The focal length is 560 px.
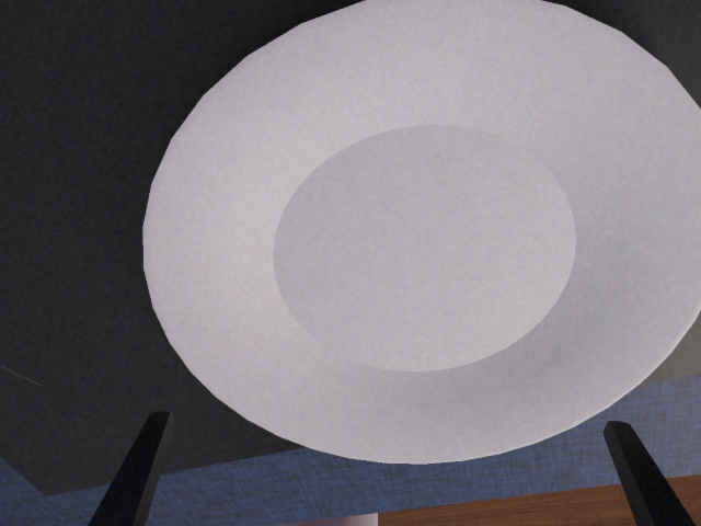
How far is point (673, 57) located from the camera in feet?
0.595

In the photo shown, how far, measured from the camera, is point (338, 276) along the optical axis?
0.230 metres

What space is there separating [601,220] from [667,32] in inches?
2.59

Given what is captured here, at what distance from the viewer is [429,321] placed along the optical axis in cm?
24.4

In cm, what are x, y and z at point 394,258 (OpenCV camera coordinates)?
(1.8, -0.2, 22.4)

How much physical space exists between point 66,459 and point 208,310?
0.160 m

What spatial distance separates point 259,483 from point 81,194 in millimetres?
200

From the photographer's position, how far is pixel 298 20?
0.176m

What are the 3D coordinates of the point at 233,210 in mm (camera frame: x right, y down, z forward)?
(-43, -19, 205)

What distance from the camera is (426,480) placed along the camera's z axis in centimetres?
32.4

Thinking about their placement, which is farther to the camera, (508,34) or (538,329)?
(538,329)

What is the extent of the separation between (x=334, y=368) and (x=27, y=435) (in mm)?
177

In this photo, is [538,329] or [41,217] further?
[538,329]

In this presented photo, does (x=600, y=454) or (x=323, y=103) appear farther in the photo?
(x=600, y=454)

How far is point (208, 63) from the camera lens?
0.184m

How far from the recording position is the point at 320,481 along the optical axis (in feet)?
1.070

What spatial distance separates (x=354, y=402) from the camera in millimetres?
264

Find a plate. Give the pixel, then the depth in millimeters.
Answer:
[431,228], 216 millimeters
